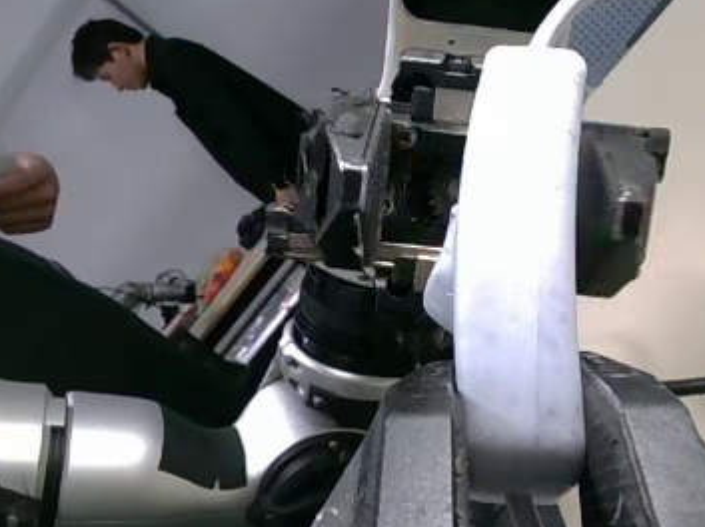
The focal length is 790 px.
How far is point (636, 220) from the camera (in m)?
0.117
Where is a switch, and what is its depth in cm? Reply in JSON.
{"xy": [518, 260], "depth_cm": 8.8}
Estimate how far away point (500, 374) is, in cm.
8.4
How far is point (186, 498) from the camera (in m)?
0.293
